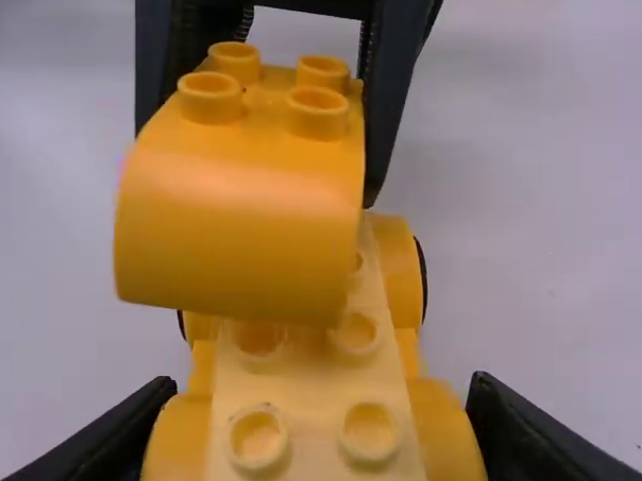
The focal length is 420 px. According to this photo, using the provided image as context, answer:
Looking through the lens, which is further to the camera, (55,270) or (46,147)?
(46,147)

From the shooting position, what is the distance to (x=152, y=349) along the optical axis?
0.117 meters

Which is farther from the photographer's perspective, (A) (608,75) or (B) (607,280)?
(A) (608,75)

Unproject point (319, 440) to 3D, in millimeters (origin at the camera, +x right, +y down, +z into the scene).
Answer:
(0, 29, 60)

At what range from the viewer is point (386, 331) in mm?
73

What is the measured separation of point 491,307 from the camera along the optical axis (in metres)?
0.127

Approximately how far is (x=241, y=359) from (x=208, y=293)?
1.6cm

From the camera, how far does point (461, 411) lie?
7.1 centimetres

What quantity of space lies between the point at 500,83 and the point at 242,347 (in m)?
0.219

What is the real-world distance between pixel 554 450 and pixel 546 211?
0.116 m

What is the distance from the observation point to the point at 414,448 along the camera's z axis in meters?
0.061

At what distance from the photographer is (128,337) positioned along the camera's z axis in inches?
4.71

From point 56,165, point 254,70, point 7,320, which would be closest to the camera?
point 254,70

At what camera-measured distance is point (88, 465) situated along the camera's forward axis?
0.060m

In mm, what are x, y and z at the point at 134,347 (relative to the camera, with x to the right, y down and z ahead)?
(-53, 31, 117)

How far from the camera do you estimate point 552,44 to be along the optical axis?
263 mm

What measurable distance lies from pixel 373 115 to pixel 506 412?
5.8 centimetres

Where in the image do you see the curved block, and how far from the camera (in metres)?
(237, 234), 0.054 metres
